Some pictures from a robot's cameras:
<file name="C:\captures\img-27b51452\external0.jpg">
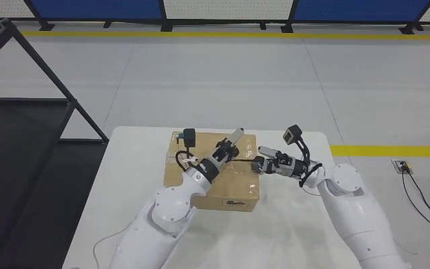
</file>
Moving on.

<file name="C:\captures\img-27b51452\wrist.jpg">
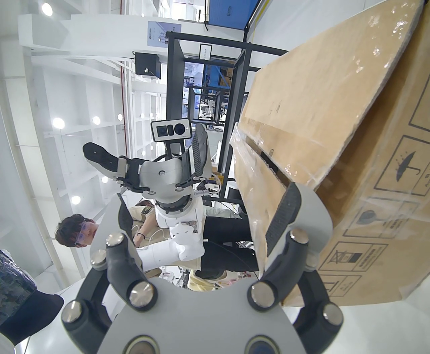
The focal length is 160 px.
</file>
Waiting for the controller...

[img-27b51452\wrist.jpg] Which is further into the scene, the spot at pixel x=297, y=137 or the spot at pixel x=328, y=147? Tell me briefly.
It's the spot at pixel x=297, y=137.

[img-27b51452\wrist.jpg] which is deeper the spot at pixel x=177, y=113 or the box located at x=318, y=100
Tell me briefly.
The spot at pixel x=177, y=113 is further away.

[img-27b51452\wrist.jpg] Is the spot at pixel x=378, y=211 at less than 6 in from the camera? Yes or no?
Yes.

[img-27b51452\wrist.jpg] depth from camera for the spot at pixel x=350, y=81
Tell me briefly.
That's 3.6 in.

